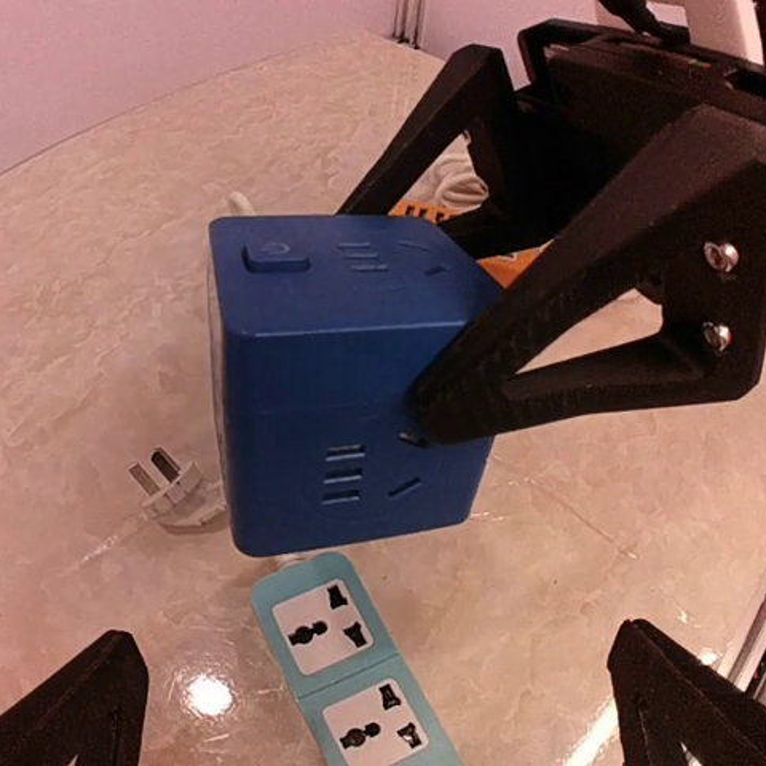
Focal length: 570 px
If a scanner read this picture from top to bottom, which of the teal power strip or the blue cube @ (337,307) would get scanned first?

the blue cube

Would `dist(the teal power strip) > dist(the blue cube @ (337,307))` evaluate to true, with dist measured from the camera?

yes

